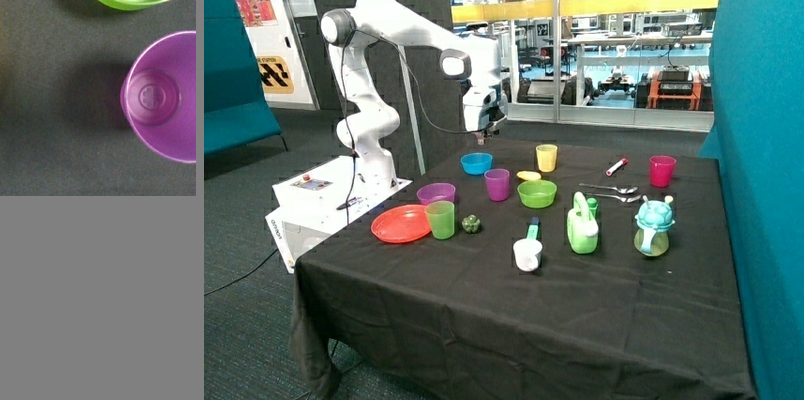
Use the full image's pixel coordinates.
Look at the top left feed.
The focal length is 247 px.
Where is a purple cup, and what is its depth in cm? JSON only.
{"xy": [172, 98], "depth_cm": 22.3}
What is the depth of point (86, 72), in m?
0.229
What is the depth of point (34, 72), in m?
0.230
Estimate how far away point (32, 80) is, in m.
0.230
